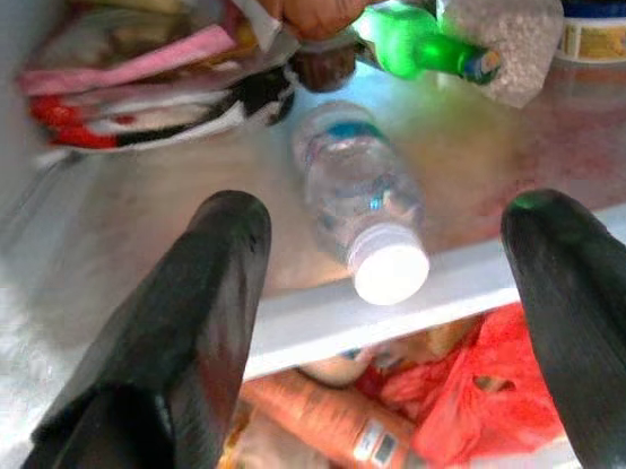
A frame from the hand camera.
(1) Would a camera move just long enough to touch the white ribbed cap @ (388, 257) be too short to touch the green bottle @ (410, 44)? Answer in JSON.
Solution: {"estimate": "yes"}
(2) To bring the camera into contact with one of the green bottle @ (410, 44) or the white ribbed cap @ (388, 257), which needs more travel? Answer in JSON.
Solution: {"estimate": "the green bottle"}
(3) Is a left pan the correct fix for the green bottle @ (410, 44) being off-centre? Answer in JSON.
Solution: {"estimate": "no"}
